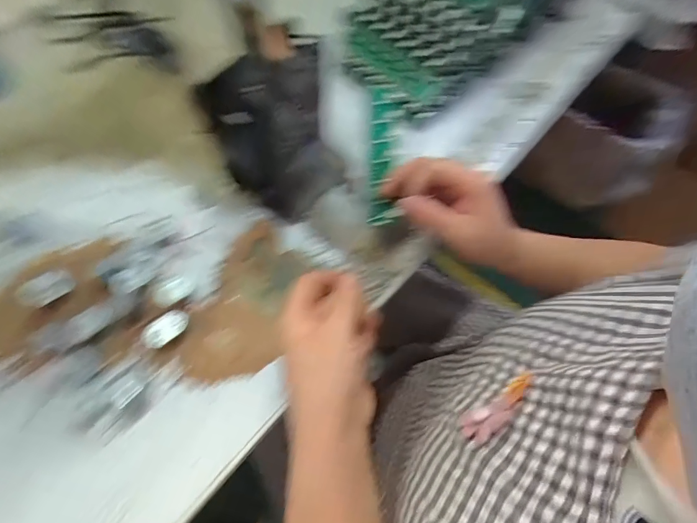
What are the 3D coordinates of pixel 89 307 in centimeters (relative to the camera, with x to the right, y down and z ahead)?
(-21.8, 3.9, 31.4)

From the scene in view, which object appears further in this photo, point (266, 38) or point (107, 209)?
point (107, 209)

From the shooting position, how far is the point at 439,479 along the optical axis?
233 millimetres

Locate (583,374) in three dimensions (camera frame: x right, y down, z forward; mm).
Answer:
(134, 65, 214)

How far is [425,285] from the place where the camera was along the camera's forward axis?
1.716ft

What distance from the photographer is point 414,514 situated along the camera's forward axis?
0.23m

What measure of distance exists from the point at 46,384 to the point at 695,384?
0.38m

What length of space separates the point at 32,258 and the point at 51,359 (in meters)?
0.11

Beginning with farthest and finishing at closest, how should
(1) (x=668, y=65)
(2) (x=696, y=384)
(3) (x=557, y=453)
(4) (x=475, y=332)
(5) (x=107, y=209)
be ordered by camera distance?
(1) (x=668, y=65)
(4) (x=475, y=332)
(5) (x=107, y=209)
(3) (x=557, y=453)
(2) (x=696, y=384)

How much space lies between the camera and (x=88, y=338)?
307 mm

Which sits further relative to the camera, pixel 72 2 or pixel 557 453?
pixel 72 2

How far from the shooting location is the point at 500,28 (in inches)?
16.64

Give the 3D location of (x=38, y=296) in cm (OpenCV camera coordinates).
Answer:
(-26.2, 3.0, 31.6)

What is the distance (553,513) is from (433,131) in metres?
0.37

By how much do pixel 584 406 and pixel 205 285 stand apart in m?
0.29

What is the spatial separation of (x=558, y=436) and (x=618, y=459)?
39 millimetres

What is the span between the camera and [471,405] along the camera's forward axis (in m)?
0.27

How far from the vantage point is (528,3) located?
1.431ft

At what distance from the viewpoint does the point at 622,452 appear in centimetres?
16.8

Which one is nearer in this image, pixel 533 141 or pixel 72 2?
pixel 533 141

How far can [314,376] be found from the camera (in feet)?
0.79

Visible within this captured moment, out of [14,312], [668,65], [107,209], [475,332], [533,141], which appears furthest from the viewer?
[668,65]

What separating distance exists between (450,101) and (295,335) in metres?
0.33
